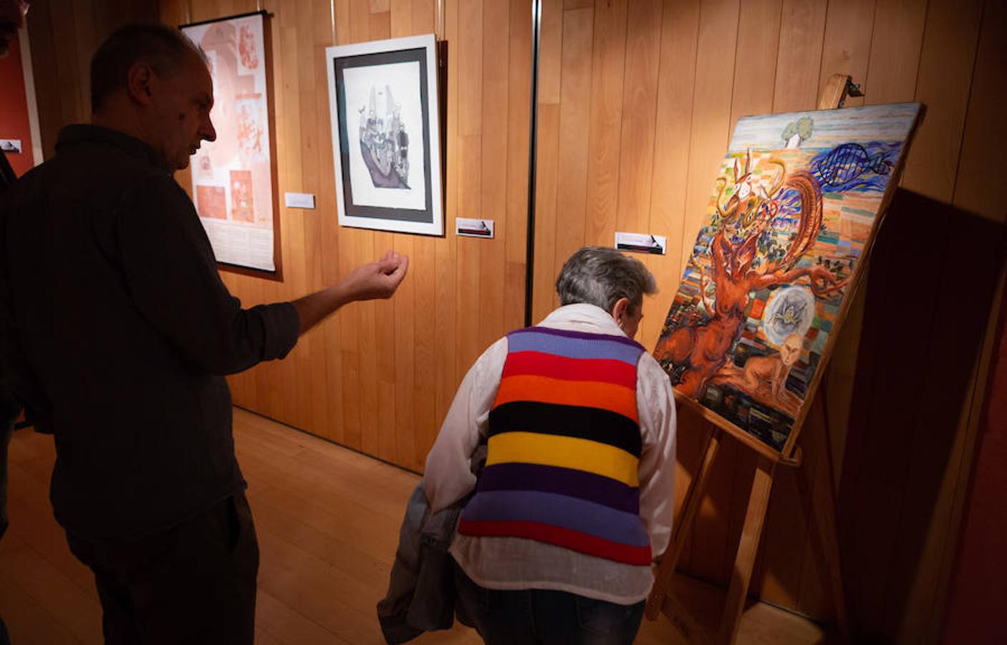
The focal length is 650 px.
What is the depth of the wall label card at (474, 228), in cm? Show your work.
Edges: (455, 227), (494, 229)
Real size ≈ 17.3 cm
Apparent size = sqrt((494 - 455)^2 + (229 - 227)^2) = 39 px
Distance = focal length * real size / apparent size = 650 * 17.3 / 39 = 288.3 cm
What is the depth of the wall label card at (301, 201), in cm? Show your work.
Edges: (284, 199), (315, 201)
Real size ≈ 16.7 cm
Apparent size = sqrt((315 - 284)^2 + (201 - 199)^2) = 31 px
Distance = focal length * real size / apparent size = 650 * 16.7 / 31 = 350.2 cm
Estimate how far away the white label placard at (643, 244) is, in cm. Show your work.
Edges: (614, 241), (666, 245)
Real size ≈ 19.6 cm
Apparent size = sqrt((666 - 614)^2 + (245 - 241)^2) = 52 px
Distance = focal length * real size / apparent size = 650 * 19.6 / 52 = 245.0 cm
